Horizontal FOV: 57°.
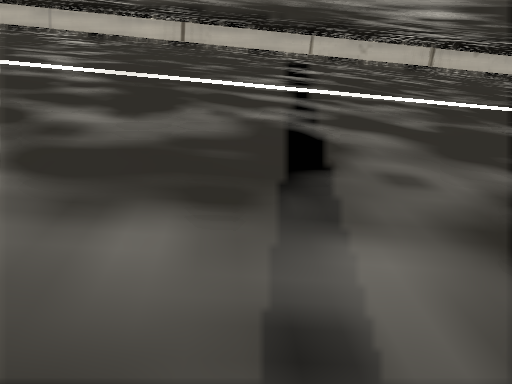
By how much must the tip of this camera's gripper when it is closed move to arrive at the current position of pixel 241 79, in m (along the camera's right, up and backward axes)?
(-0.004, 0.095, -0.141)

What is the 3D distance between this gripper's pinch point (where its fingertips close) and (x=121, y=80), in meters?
0.12

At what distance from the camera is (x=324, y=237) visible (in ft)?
0.26

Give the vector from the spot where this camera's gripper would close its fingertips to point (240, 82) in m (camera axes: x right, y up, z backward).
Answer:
(-0.004, 0.087, -0.118)

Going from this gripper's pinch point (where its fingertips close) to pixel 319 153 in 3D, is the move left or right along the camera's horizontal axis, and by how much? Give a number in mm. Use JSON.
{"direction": "right", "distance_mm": 26}

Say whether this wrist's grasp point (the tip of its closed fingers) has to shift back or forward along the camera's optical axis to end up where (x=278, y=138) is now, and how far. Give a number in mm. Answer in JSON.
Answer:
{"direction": "back", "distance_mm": 53}

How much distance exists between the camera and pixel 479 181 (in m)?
0.13

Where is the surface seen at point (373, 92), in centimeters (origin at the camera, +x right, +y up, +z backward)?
(8.8, 7.5, -35.3)

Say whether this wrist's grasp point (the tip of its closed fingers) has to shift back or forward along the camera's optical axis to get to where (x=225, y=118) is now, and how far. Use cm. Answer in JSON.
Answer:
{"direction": "back", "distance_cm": 2.6}

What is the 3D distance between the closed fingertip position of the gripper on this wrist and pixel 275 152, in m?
0.08

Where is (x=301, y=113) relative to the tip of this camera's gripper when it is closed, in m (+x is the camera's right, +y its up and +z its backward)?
(0.028, 0.047, -0.006)

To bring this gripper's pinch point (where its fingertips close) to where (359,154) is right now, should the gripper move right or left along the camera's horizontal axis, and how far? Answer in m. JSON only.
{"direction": "right", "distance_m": 0.039}

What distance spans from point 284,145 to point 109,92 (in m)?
0.11

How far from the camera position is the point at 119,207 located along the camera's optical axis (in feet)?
0.27

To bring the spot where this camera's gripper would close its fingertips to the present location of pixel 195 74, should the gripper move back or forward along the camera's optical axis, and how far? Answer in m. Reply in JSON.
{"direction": "forward", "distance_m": 0.143}

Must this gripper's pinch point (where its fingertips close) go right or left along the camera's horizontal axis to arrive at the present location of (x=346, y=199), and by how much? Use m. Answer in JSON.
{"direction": "right", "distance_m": 0.026}

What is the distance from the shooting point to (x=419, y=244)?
0.264 feet

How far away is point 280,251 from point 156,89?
0.19 m

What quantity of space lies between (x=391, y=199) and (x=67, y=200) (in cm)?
6.6

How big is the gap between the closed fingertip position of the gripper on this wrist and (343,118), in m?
0.06
